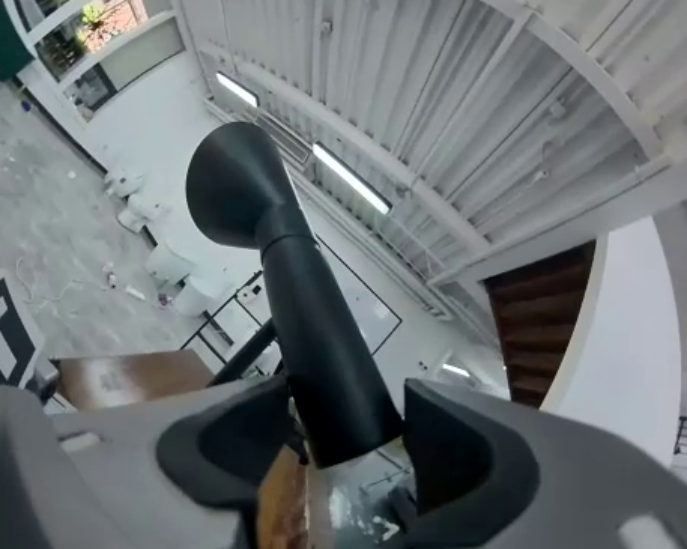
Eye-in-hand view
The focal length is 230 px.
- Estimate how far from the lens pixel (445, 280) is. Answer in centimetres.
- About 276.9 centimetres from the camera.
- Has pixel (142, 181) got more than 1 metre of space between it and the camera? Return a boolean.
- True
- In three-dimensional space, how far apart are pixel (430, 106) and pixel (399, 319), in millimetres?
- It comes to 1871 millimetres.
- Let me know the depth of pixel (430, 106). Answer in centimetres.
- Maybe 152.2 centimetres.
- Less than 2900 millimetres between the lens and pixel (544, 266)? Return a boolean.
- True
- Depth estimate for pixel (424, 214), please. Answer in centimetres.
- Roughly 258.6 centimetres from the viewpoint.
